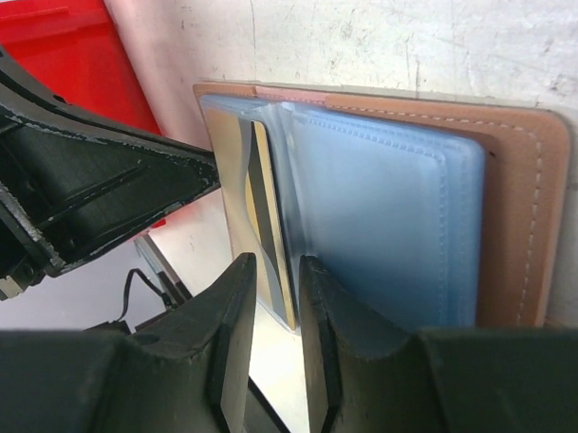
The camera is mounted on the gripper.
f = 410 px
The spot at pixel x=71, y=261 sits 177 millimetres from the camera.
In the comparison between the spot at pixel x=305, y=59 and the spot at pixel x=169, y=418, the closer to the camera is the spot at pixel x=169, y=418.
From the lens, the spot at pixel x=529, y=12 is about 63 millimetres away.
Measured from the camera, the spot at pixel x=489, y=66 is 71 millimetres away.
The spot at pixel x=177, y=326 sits 81 millimetres from the camera.
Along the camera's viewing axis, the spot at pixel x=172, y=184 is 186 millimetres out.
